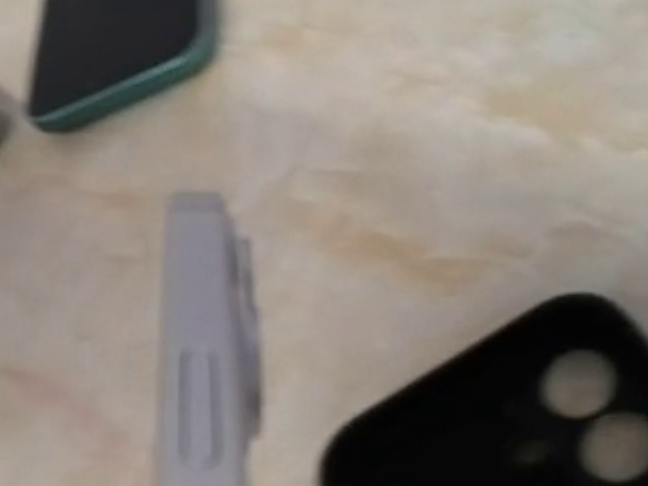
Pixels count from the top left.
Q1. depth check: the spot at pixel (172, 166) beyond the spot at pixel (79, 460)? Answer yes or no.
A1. yes

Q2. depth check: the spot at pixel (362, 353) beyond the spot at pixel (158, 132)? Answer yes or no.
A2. no

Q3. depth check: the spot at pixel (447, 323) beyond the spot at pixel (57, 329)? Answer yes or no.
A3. no

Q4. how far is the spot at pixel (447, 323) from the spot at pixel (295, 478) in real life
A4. 5.1 cm

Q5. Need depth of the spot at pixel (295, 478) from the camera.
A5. 23.6 cm

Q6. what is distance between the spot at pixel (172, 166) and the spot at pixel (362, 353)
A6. 10.1 cm

